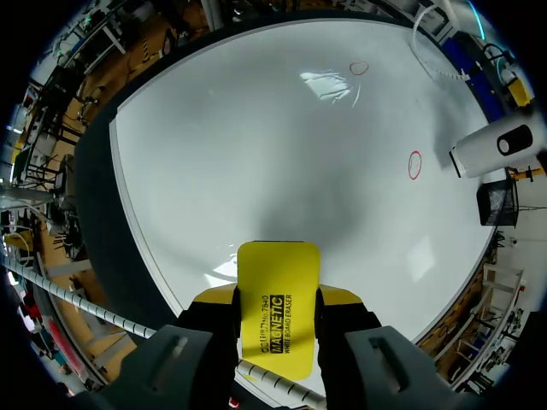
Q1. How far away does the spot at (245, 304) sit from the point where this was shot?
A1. The depth of the spot at (245, 304) is 8.7 centimeters.

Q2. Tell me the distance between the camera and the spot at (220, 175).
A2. Measured from the camera, the spot at (220, 175) is 17.4 centimeters away.

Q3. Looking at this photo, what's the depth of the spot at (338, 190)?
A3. By my estimate, the spot at (338, 190) is 17.6 centimeters from the camera.

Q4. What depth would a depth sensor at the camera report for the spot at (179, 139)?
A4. The range from the camera to the spot at (179, 139) is 17.5 centimeters.

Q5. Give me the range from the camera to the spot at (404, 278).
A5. Seen from the camera, the spot at (404, 278) lies at a depth of 17.3 centimeters.

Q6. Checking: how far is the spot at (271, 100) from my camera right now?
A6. From the lens, the spot at (271, 100) is about 17.9 centimeters away.

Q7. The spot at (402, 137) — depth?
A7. The camera's distance to the spot at (402, 137) comes out to 18.1 centimeters.

